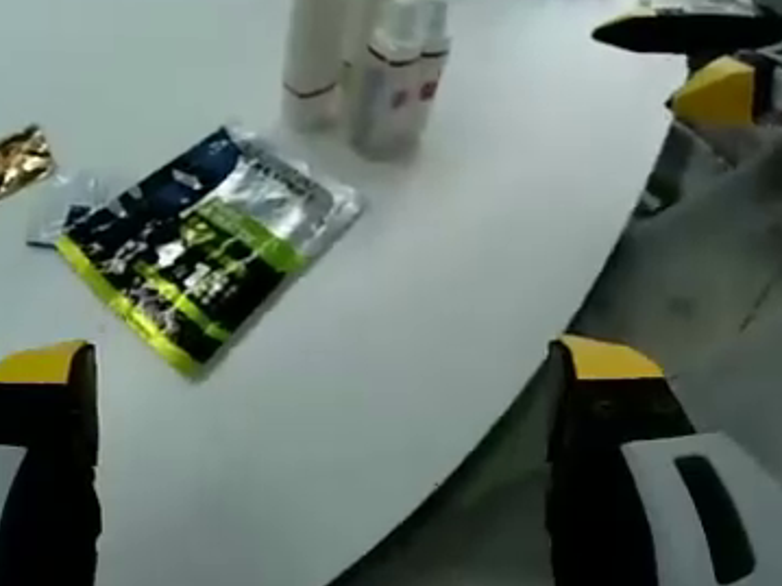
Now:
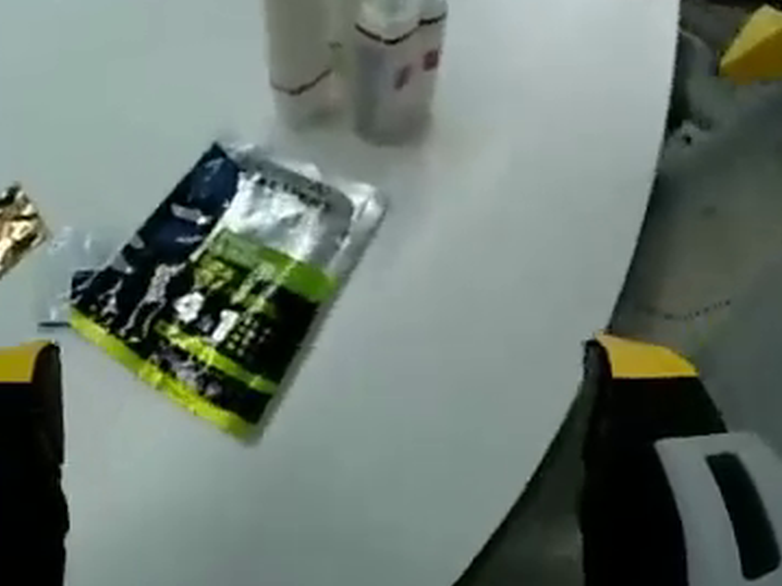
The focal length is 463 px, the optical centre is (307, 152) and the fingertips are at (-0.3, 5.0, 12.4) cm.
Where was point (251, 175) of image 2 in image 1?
[249, 159]
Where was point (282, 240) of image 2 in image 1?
[265, 216]
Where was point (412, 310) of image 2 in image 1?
[369, 298]
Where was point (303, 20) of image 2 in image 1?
[323, 36]
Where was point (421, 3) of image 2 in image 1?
[426, 37]
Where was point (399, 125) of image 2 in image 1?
[390, 144]
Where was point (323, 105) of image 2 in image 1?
[325, 116]
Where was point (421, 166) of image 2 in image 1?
[403, 181]
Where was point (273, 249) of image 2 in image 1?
[255, 222]
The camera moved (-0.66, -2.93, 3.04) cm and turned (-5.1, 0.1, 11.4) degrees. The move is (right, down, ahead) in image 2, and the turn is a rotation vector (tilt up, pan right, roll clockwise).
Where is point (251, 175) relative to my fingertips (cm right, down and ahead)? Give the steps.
Same point in image 1: (249, 159)
Lens distortion: small
Corrected for the turn = (249, 159) rotated by (5.1, -0.1, -11.4) degrees = (247, 129)
Shift in y = 129 − 175 = -46 px
Pixels from centre = 129 − 152 = -23 px
Depth = (focal length × move down − pixels from centre × move ahead) / shift = (463 × (-2.93) − (-23) × 3.04) / (-46) = (-1356.59 − (-69.92)) / (-46) = -1286.67 / (-46) = 28.0 cm
Right of the camera = (x − centre x) × depth / focal length = (251 − 307) × 28.0 / 463 = -3.4 cm
Down from the camera = (y − centre y) × depth / focal length = (175 − 152) × 28.0 / 463 = 1.4 cm
Offset = (right, down, depth) − fingertips = (-3.4, 1.4, 28.0) − (-0.3, 5.0, 12.4) = (-3.1, -3.6, 15.6) cm
Between the fingers? no
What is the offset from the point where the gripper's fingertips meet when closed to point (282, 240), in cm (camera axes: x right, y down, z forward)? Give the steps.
Same point in image 1: (265, 216)
Lens distortion: small
Corrected for the turn = (265, 216) rotated by (5.1, -0.1, -11.4) degrees = (274, 182)
Shift in y = 182 − 240 = -58 px
Pixels from centre = 182 − 152 = 30 px
Depth = (focal length × move down − pixels from centre × move ahead) / shift = (463 × (-2.93) − 30 × 3.04) / (-58) = (-1356.59 − 91.2) / (-58) = -1447.79 / (-58) = 25.0 cm
Right of the camera = (x − centre x) × depth / focal length = (282 − 307) × 25.0 / 463 = -1.3 cm
Down from the camera = (y − centre y) × depth / focal length = (240 − 152) × 25.0 / 463 = 4.8 cm
Offset = (right, down, depth) − fingertips = (-1.3, 4.8, 25.0) − (-0.3, 5.0, 12.4) = (-1.0, -0.2, 12.6) cm
Between the fingers? no
